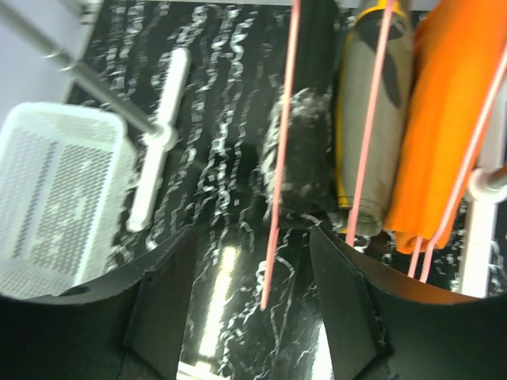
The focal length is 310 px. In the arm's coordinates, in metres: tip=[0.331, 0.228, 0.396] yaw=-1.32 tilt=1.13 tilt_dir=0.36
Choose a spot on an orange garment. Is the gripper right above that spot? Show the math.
Orange garment: pixel (462, 36)
Where the gripper would land: (310, 260)
Error right in the image: about 0.161 m
Error up in the image: about 0.183 m
Image right, in the arm's axes = (cos(yaw), sin(yaw)) = (cos(-1.32), sin(-1.32)) = (0.248, -0.969)
Image up, in the arm's axes = (-sin(yaw), cos(yaw)) = (0.969, 0.248)
Move = error right * image right + error up * image up = 0.161 * (0.248, -0.969) + 0.183 * (0.969, 0.248) = (0.217, -0.111) m
Target = tip + move = (0.331, 0.228) + (0.217, -0.111) = (0.548, 0.117) m
Distance to move = sqrt(0.217^2 + (-0.111)^2) = 0.244 m
Lined up (within 0.02 m)? 0.244 >= 0.02, so no
